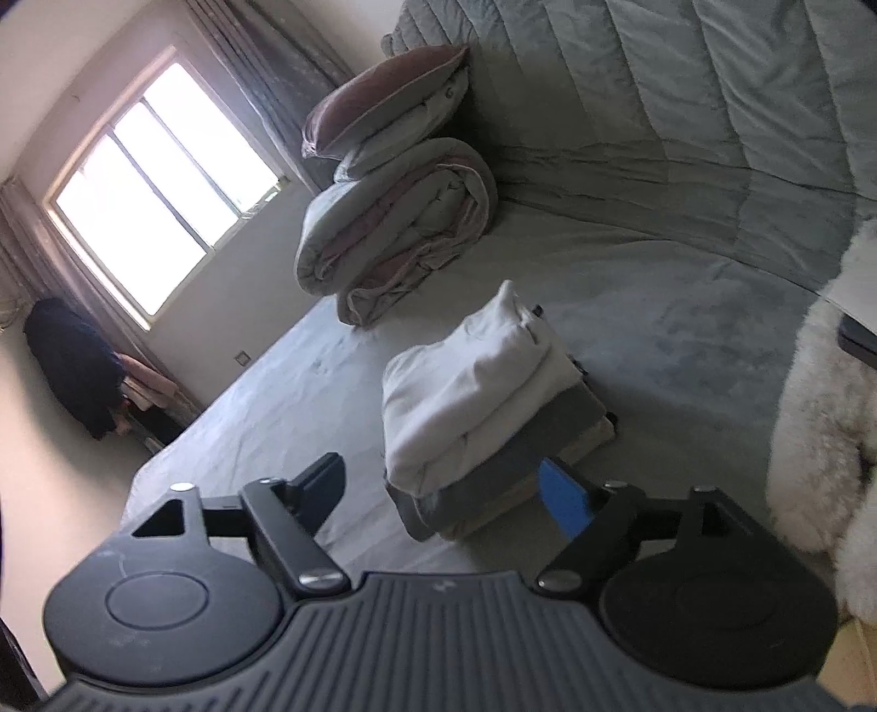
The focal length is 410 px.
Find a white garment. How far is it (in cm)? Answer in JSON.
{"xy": [461, 394], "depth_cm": 27.0}
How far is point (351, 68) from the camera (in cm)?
175.9
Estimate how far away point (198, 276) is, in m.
2.085
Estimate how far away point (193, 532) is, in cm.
6.3
